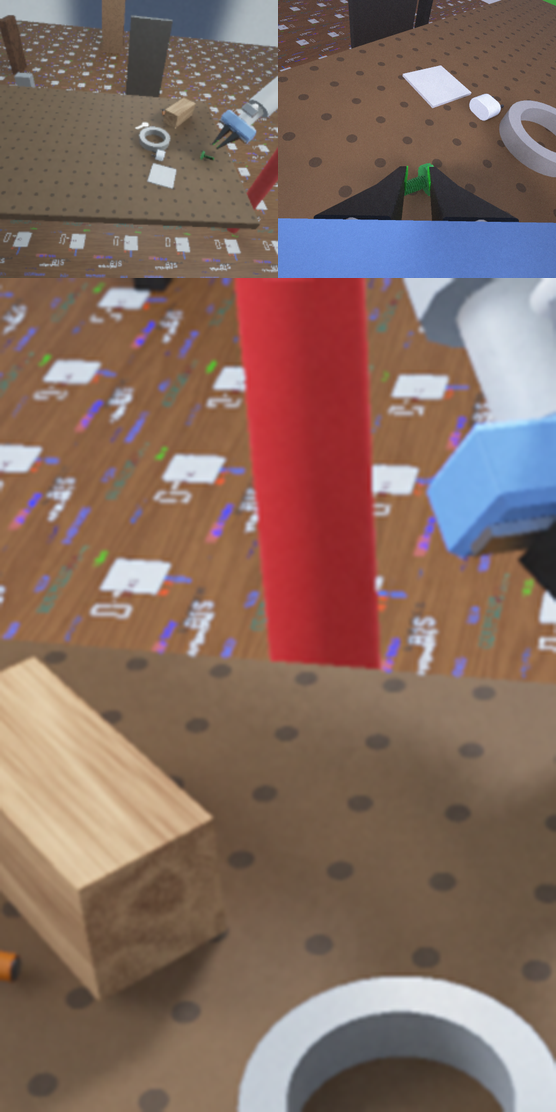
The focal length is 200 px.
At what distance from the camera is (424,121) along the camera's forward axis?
0.816 ft

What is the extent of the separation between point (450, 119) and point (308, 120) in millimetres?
164

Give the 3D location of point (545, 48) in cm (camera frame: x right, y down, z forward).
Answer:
(31.2, -22.0, 48.4)

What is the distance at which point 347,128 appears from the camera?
0.22 meters

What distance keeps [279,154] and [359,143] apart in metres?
0.07

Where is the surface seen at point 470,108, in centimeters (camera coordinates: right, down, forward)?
(7.4, -4.2, 27.7)

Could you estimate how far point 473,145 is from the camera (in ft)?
0.78

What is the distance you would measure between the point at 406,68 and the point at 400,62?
0.02 metres

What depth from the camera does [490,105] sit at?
0.843 feet

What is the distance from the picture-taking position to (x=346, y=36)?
7.075ft

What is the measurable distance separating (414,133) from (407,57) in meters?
0.17

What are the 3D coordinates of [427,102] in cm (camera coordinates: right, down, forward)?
(1.4, -5.0, 27.2)

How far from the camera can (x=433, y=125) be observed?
0.25m

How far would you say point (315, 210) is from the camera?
16.3 cm

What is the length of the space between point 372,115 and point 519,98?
235 mm

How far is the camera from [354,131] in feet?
0.72

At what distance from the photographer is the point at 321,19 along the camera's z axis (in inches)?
90.03

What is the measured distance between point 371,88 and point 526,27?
0.53 metres
